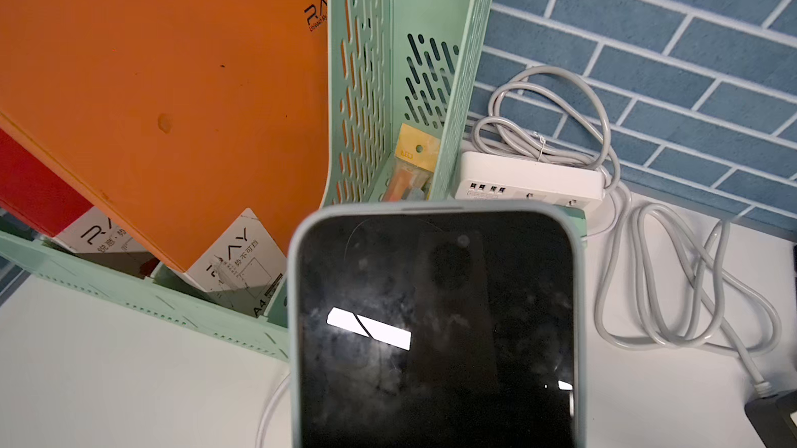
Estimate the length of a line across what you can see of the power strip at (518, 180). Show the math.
Real size ≈ 15.8 cm
Endpoints: (459, 174), (603, 189)
Size in pixels = √((603 − 459)² + (189 − 174)²) = 145 px
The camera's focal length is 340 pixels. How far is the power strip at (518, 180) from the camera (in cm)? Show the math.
Distance from the camera = focal length × real size ÷ size in pixels = 340 × 15.8 ÷ 145 = 37.0 cm
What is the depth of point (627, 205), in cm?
41.7
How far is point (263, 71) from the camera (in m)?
0.229
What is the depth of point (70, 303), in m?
0.296
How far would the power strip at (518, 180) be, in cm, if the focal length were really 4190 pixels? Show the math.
Distance from the camera = focal length × real size ÷ size in pixels = 4190 × 15.8 ÷ 145 = 456.6 cm
